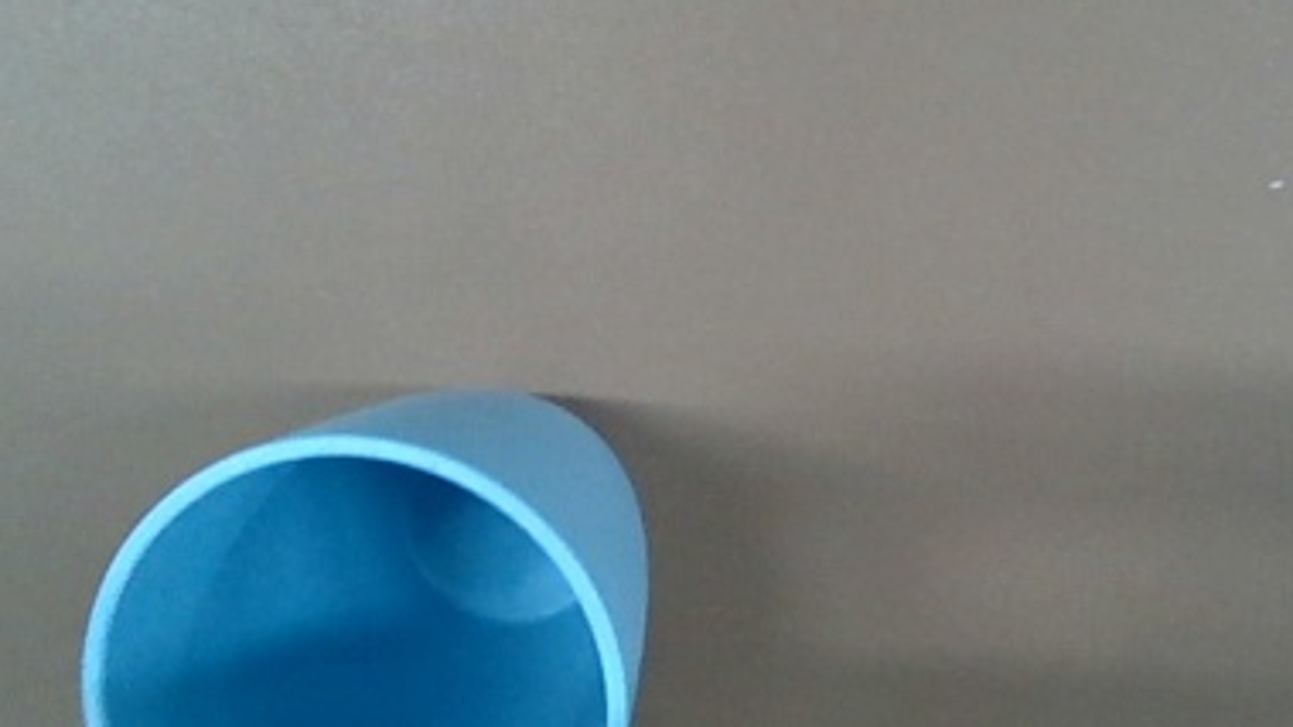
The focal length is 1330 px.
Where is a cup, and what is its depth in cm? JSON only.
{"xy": [376, 612], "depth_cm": 27.6}
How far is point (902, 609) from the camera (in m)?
0.294
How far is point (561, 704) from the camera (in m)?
0.258
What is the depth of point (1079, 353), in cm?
28.5
